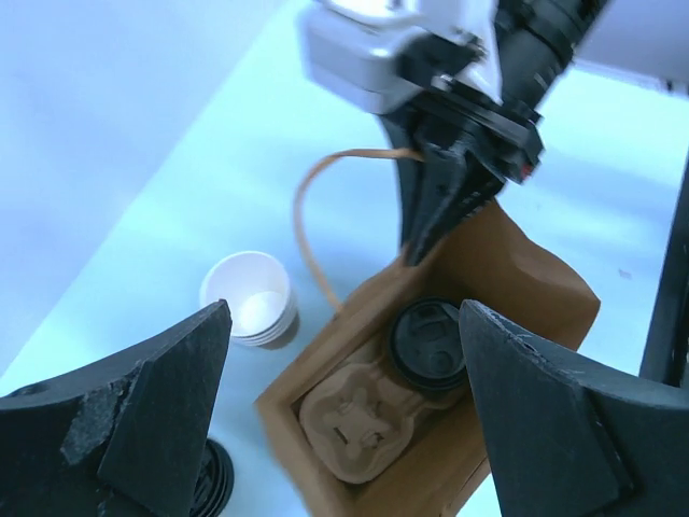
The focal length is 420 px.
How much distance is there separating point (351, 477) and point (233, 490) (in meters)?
0.155

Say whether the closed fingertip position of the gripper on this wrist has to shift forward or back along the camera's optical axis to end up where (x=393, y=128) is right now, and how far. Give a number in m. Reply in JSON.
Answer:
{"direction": "forward", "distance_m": 0.064}

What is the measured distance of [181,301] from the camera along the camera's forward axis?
0.555m

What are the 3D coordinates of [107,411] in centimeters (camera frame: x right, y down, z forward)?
(-4.3, 2.7, 7.4)

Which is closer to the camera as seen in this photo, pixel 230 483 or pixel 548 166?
pixel 230 483

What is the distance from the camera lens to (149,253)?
588mm

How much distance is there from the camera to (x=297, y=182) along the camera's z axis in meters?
0.616

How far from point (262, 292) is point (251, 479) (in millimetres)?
211

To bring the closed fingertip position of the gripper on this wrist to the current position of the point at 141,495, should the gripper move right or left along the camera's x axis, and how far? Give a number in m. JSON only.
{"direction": "left", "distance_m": 0.041}

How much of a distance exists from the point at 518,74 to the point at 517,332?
14.2 cm

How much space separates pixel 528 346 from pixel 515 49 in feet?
0.514

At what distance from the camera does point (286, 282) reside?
42.1cm

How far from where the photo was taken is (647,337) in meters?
0.496

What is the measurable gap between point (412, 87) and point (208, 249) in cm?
48.1

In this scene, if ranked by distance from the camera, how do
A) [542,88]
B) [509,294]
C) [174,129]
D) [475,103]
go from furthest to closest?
[174,129], [509,294], [542,88], [475,103]

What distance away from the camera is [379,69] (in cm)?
14.4

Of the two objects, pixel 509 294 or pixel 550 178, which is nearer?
pixel 509 294

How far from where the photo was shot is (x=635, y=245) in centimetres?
54.3

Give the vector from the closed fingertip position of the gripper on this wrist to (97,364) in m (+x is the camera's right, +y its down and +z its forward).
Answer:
(-0.053, 0.005, -0.059)

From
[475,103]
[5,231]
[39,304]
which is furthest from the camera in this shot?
[39,304]

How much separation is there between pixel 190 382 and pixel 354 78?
0.116m

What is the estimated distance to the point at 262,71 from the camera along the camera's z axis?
71.6cm

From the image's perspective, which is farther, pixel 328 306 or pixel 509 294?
pixel 328 306

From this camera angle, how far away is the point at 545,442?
8.6 centimetres

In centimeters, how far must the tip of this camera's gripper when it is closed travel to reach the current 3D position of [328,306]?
39.1

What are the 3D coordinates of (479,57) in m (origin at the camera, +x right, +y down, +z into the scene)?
(0.051, -0.078, 0.162)

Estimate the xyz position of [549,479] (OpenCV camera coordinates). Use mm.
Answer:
(41, 44, 84)
